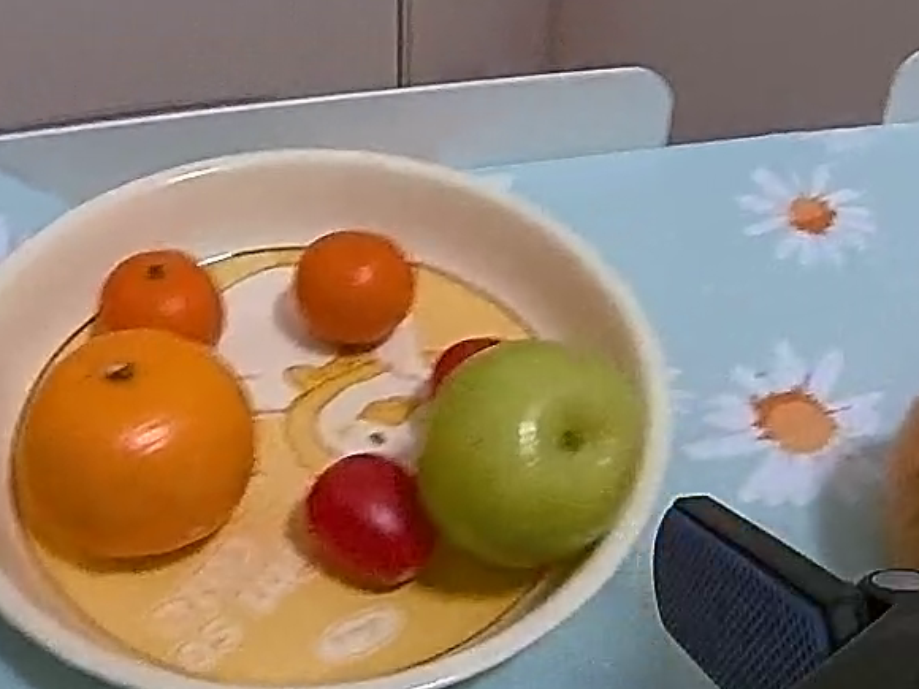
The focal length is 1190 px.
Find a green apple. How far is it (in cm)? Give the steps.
Location: (533, 439)
Edge pixels: (510, 568), (551, 344)
Apparent size = sqrt((551 - 510)^2 + (568 - 344)^2) = 228 px
Actual size ≈ 5.3 cm
Distance = focal length * actual size / apparent size = 1190 * 5.3 / 228 = 27.7 cm
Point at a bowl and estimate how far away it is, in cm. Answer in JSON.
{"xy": [260, 203], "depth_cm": 38.8}
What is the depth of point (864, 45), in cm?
75.1
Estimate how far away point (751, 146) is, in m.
0.437
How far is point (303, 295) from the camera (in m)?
0.350
